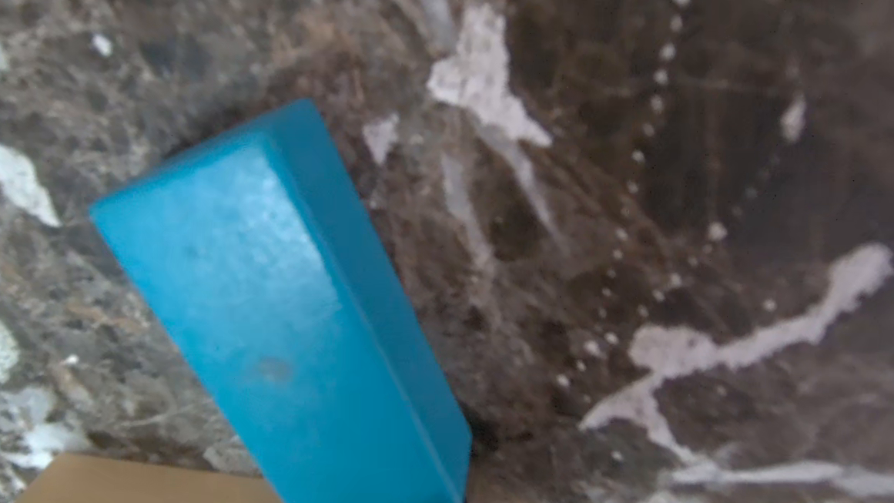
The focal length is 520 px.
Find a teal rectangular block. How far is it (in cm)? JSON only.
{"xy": [242, 239], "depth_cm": 6.3}
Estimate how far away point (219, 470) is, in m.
0.108
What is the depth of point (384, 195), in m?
0.076
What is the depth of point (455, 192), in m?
0.074
